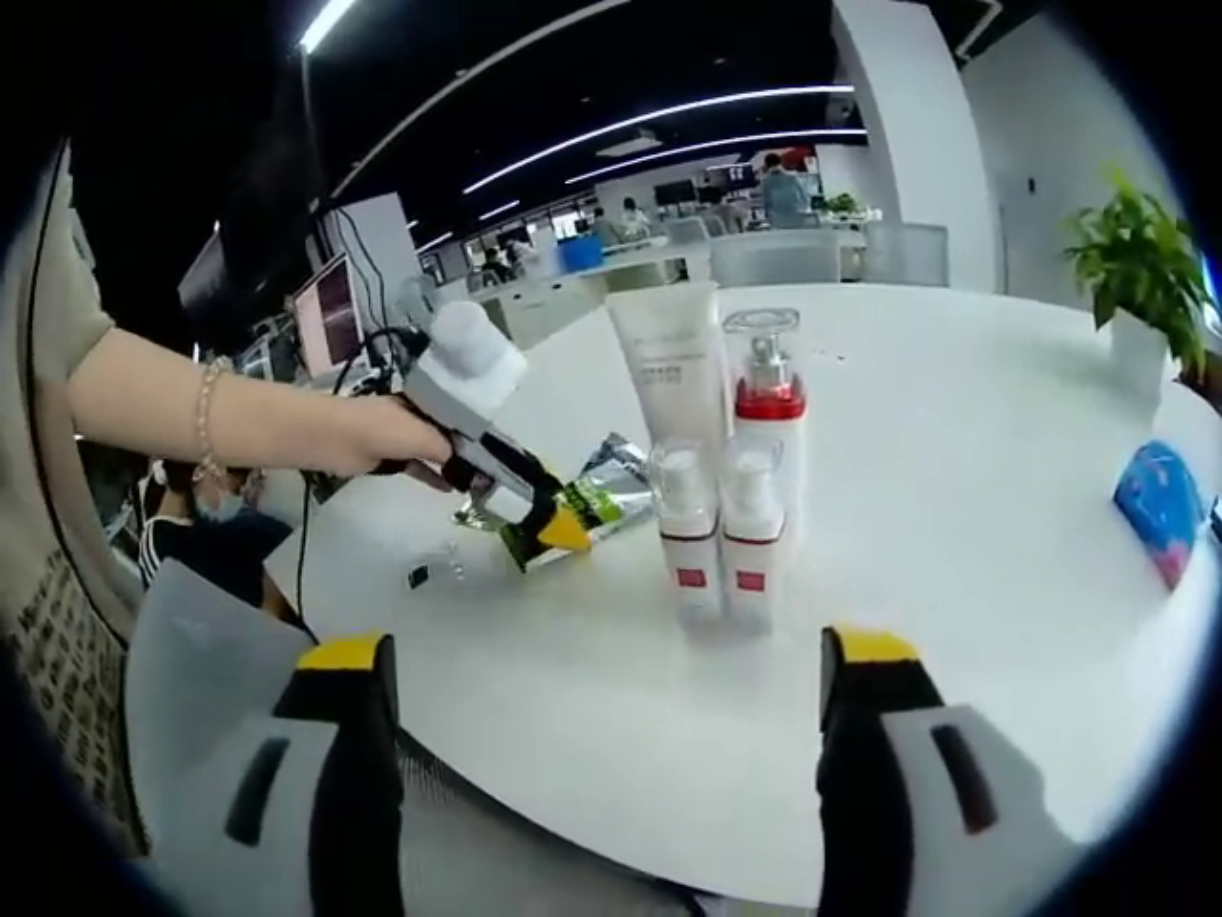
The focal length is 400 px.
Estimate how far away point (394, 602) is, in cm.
31.6
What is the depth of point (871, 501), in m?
0.27
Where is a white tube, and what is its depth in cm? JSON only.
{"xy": [669, 329], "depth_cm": 19.7}
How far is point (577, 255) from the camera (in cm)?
277.6
